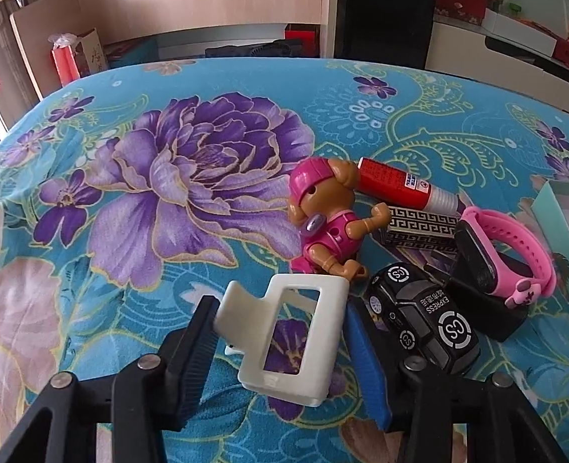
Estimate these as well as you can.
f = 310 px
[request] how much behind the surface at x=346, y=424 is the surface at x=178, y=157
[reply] 0.112m.
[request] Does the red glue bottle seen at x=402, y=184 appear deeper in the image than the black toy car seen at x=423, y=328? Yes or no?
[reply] Yes.
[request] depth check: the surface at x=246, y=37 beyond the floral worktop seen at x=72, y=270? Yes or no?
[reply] Yes.
